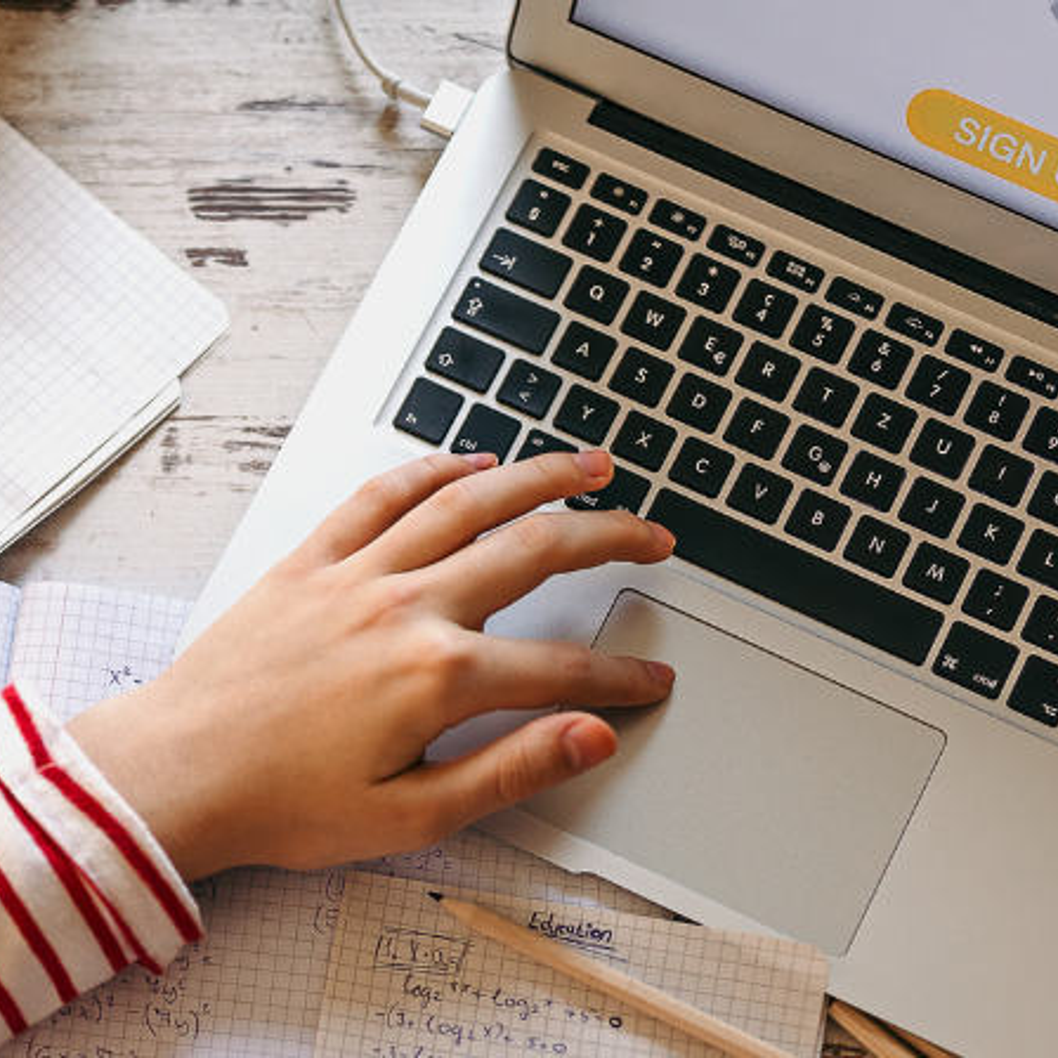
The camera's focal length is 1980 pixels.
(1) Estimate the physical length of the laptop key at (x=799, y=579) from the picture. I need it in cm.
Solution: Around 9.1 centimeters.
(2) distance camera the laptop hinge
I need it in cm.
Solution: Around 60.0 centimeters.
(3) Camera-to-laptop key at (x=799, y=579) range? I need it in cm.
Solution: Around 57.6 centimeters.
